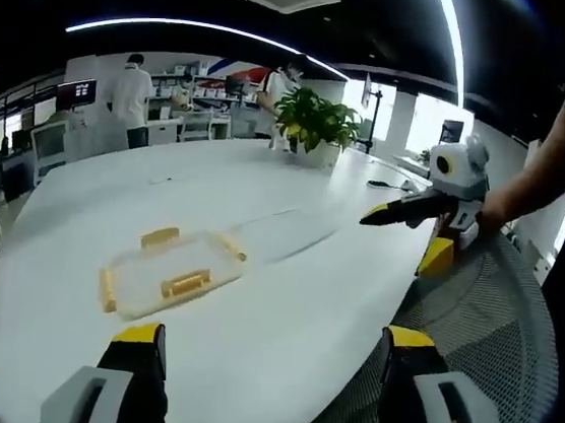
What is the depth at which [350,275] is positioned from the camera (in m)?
0.305

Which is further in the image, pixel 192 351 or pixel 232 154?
pixel 232 154

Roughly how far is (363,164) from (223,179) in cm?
93.5

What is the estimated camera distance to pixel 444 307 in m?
0.216

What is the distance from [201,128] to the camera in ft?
9.519

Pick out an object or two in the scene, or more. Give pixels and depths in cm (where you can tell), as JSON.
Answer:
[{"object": "grey mesh chair", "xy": [483, 312]}, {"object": "potted plant", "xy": [315, 120], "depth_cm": 76.5}, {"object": "clear plastic food container", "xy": [173, 272]}, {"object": "white table", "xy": [259, 192], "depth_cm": 53.2}]

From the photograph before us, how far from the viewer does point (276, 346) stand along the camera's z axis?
18.5cm

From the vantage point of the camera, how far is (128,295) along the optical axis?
0.192m

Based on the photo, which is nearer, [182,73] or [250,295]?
[250,295]

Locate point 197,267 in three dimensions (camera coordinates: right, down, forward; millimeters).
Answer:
(-113, 73, 263)

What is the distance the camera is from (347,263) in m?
0.330

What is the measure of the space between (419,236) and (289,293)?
0.411 metres

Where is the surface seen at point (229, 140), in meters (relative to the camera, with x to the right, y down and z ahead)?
(-0.318, -0.433, 1.225)

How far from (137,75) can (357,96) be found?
18.355 feet

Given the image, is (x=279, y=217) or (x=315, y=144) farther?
(x=315, y=144)

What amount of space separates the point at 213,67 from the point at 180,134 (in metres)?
3.701

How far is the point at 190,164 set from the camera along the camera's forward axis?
67.3 centimetres

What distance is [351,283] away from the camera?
288 millimetres
